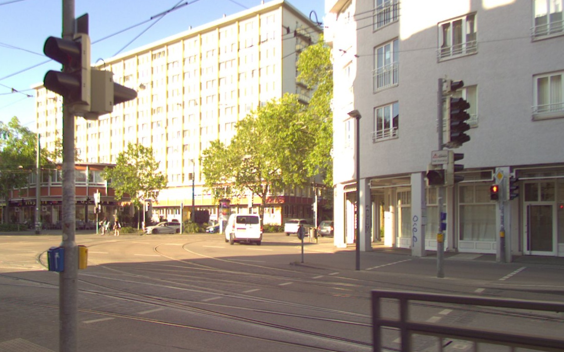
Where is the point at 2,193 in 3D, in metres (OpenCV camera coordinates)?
(-32.36, 1.85, 48.51)

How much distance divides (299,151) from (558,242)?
28.1 meters

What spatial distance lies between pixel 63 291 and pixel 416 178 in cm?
1464

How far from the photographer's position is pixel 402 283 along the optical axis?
14.5 m

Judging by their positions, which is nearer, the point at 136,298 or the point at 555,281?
the point at 136,298

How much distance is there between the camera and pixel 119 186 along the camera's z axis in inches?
1920

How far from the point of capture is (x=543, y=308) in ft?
30.4

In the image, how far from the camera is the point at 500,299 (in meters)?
11.0

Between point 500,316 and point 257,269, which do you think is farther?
point 257,269

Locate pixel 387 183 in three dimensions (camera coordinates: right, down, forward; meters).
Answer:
(4.56, 0.35, 20.92)

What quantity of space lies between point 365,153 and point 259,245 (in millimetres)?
8002

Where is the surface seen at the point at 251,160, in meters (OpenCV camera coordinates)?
(-3.97, -1.82, 57.34)

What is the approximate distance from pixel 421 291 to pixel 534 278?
688 centimetres

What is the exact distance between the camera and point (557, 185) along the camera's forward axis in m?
19.8

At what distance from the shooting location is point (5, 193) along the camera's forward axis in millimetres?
48174

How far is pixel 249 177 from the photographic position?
61660mm

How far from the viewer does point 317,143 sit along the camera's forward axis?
43195 millimetres

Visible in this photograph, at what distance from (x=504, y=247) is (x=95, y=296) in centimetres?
1435

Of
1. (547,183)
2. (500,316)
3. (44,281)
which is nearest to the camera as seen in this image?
(500,316)

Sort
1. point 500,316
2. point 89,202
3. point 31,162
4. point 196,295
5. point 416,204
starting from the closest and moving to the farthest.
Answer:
point 500,316 < point 196,295 < point 416,204 < point 31,162 < point 89,202

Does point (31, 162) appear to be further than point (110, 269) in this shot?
Yes

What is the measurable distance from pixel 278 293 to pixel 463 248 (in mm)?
13411

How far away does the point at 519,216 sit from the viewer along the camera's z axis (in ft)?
66.5
